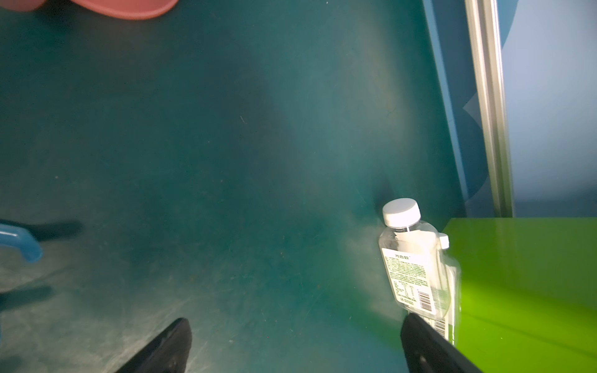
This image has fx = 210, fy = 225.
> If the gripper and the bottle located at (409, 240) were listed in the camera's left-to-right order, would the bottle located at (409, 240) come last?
yes
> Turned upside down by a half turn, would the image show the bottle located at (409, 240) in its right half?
no
